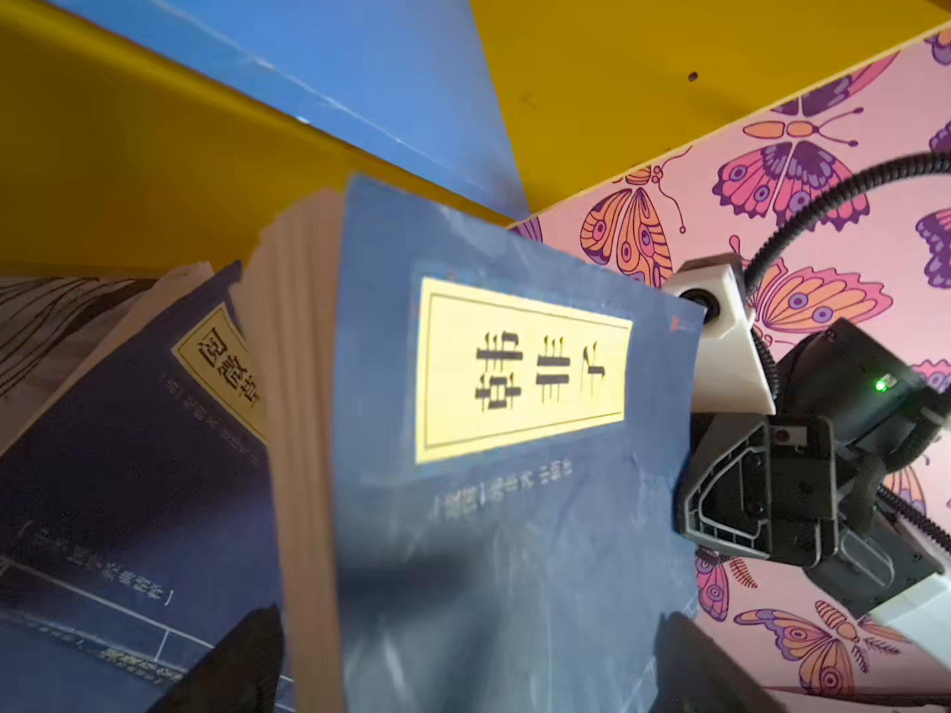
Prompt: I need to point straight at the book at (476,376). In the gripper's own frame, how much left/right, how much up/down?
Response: right: 0.003 m, up: 0.046 m

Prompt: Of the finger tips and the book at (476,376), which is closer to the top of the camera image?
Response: the book at (476,376)

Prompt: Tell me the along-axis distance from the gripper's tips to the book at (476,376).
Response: 0.024 m

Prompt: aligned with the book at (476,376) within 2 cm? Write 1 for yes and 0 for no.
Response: 0

